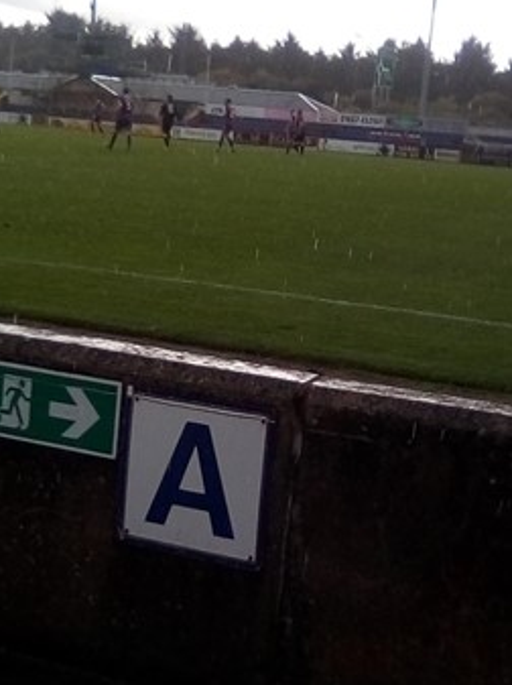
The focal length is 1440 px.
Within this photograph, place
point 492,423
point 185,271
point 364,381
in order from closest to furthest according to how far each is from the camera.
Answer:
point 492,423 → point 364,381 → point 185,271

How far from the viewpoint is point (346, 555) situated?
4.77 m

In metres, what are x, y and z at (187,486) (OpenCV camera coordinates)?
(-0.23, 0.50, 4.93)

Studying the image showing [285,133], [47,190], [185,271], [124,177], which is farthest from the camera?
[285,133]

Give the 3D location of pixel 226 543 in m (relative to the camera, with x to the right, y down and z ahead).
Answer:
(-0.10, 0.69, 4.90)

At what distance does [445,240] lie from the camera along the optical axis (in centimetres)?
1704

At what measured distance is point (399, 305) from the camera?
9.81 metres

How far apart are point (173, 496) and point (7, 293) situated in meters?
3.81

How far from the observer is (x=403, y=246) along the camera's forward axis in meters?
15.6

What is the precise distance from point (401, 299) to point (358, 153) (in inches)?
2367

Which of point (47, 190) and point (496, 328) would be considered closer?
point (496, 328)

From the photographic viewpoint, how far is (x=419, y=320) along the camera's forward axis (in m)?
8.96

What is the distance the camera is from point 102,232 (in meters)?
13.9

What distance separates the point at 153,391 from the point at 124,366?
139mm

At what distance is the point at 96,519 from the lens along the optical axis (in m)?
5.10

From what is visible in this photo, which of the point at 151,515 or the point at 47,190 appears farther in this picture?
the point at 47,190

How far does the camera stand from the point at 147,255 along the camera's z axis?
39.3ft

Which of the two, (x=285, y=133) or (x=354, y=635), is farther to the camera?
(x=285, y=133)

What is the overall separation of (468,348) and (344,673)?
10.7 feet

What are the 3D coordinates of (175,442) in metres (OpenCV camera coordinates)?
(-0.28, 0.34, 4.93)

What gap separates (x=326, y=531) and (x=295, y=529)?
4.2 inches

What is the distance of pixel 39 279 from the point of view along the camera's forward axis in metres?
9.49

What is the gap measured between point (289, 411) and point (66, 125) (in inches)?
2804
